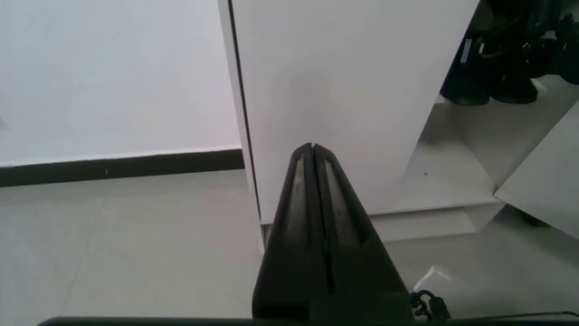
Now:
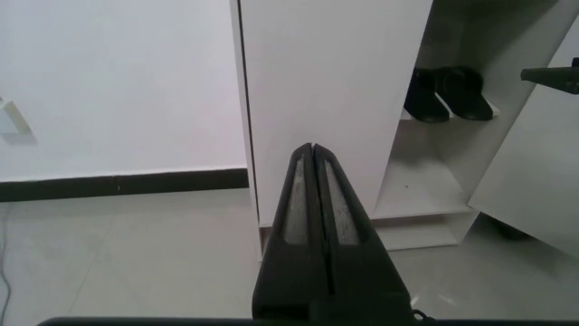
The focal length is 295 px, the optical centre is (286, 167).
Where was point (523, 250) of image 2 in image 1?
[548, 240]
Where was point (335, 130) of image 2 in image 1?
[350, 122]
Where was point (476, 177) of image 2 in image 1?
[508, 165]
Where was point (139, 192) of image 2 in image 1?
[129, 176]
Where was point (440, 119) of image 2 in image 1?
[476, 101]
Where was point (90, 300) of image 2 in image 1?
[82, 297]
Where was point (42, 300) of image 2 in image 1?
[30, 297]
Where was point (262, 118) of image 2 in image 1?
[260, 110]
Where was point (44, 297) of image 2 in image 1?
[32, 294]
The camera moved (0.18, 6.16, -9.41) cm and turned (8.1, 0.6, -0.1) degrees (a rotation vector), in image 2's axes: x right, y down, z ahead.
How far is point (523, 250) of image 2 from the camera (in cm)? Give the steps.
In image 1: (548, 240)
Lens distortion: small
Corrected for the turn = (548, 240) rotated by (-8.1, -0.6, 0.1) degrees = (554, 286)
Parallax in y = 286 − 250 = 36 px
Pixels from centre = 286 − 167 = 119 px
Depth = (focal length × move down − pixels from centre × move ahead) ÷ parallax = (295 × 6.16 − 119 × (-9.41)) ÷ 36 = (1817.2 − (-1119.79)) ÷ 36 = 2936.99 ÷ 36 = 81.6 cm
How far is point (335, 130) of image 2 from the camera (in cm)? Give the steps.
In image 1: (350, 122)
Lens distortion: small
Corrected for the turn = (350, 122) rotated by (-8.1, -0.6, 0.1) degrees = (346, 164)
Parallax in y = 164 − 130 = 34 px
Pixels from centre = 164 − 167 = -3 px
Depth = (focal length × move down − pixels from centre × move ahead) ÷ parallax = (295 × 6.16 − (-3) × (-9.41)) ÷ 34 = (1817.2 − 28.23) ÷ 34 = 1788.97 ÷ 34 = 52.6 cm
